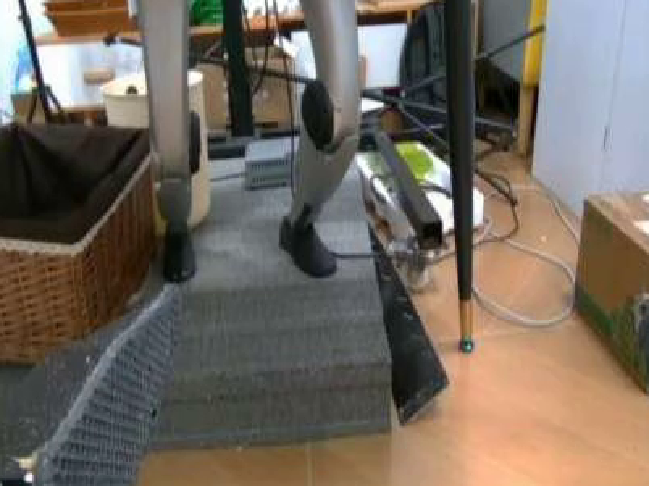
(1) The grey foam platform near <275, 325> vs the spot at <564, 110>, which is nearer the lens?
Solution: grey foam platform near <275, 325>
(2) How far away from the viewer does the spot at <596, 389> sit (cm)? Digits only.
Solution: 97.9
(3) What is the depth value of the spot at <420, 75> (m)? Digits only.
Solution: 2.286
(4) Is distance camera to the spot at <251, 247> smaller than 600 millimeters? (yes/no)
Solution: No
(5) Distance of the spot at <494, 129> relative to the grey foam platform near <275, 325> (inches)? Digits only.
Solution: 53.0
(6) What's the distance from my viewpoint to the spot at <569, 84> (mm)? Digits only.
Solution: 1590
